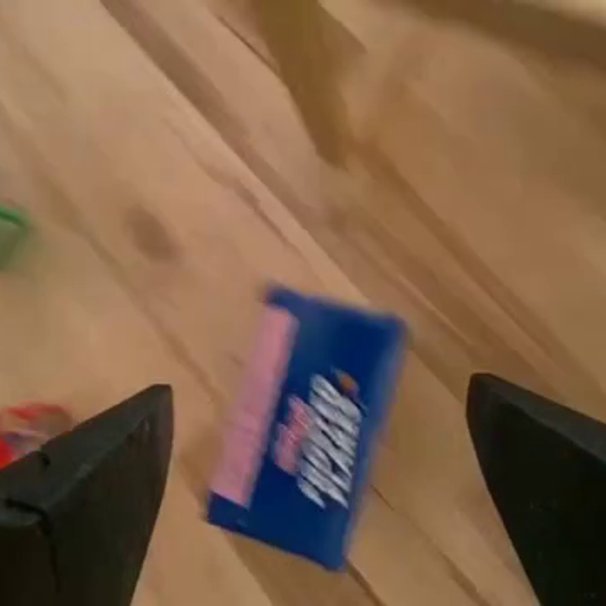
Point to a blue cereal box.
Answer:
column 308, row 426
